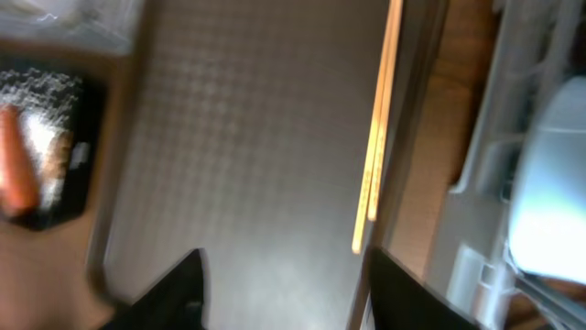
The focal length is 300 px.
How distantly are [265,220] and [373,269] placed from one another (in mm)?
204

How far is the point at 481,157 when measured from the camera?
0.661 ft

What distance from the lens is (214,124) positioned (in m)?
0.31

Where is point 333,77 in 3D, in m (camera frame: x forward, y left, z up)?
(0.279, -0.041, 0.080)

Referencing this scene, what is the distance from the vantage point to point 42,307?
35.7 centimetres

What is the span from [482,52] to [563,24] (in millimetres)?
103

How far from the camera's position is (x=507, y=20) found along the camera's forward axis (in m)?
0.21

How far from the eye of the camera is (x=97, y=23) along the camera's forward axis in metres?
0.28

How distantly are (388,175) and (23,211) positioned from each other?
403 millimetres

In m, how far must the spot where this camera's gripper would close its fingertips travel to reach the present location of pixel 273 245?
0.20

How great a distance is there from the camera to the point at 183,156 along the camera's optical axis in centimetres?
31.4

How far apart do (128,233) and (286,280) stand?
0.18m

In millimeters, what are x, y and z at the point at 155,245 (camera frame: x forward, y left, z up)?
(320, 146, -88)

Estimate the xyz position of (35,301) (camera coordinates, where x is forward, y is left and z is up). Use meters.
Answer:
(0.360, 0.311, -0.168)

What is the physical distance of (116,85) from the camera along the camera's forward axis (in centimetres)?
33.8

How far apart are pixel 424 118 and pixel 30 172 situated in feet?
1.44

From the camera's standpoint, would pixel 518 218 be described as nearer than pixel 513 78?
Yes

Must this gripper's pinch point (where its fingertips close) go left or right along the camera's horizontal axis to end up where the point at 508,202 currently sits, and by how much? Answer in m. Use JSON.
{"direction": "right", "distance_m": 0.119}

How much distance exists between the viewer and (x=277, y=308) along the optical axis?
0.936 ft

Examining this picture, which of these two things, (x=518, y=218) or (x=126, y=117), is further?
(x=126, y=117)

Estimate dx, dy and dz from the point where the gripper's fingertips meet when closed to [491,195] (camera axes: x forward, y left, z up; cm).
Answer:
(8.7, -12.4, 1.5)

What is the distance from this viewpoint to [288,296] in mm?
283

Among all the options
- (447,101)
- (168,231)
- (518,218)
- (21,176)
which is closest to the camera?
(518,218)

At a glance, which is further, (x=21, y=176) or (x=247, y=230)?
(x=21, y=176)

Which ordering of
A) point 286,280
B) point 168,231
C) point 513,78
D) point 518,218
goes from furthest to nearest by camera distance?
point 168,231, point 286,280, point 513,78, point 518,218

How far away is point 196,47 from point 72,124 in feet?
0.50

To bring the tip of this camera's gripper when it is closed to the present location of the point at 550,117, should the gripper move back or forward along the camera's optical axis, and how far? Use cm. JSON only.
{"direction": "forward", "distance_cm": 4.9}
